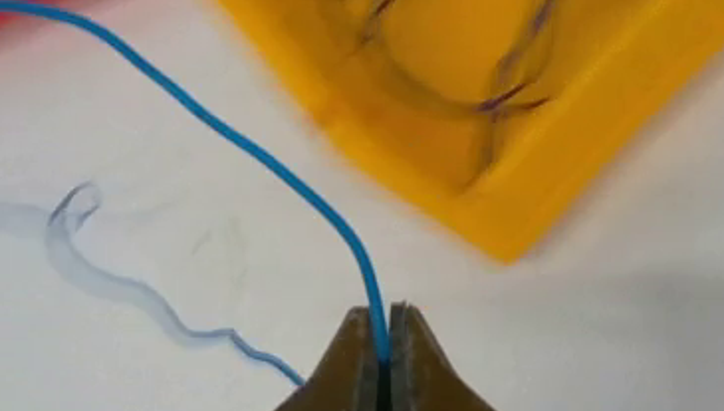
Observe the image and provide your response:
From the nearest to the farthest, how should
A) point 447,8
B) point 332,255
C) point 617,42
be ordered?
1. point 617,42
2. point 447,8
3. point 332,255

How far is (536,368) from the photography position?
0.289m

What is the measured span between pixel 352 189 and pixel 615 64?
12.5 centimetres

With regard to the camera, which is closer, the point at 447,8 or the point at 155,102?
the point at 447,8

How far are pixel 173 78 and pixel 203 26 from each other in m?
0.026

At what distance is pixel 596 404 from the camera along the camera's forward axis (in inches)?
10.95

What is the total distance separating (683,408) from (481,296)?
0.077m

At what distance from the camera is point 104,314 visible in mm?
386

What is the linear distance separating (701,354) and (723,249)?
0.034 m

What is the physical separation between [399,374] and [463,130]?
0.198m

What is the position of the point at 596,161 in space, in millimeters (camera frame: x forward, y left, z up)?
(247, -68, 13)

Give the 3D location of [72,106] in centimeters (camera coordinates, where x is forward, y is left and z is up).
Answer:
(40.4, 13.7, 4.7)

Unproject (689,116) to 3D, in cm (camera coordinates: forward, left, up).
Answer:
(26.8, -10.3, 2.9)

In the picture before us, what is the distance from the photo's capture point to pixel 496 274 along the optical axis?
0.299 metres

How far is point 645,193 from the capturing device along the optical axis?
10.81 inches

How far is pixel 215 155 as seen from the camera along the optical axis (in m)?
0.362

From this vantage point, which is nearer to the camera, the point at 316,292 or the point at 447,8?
the point at 447,8

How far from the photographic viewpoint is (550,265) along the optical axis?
0.949 ft

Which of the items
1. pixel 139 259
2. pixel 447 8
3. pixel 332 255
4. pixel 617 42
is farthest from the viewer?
pixel 139 259

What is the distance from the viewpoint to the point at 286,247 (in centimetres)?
34.2

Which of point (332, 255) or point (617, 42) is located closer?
point (617, 42)

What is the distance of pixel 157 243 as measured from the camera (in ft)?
1.227

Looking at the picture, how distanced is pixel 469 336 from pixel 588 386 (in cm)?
4.5
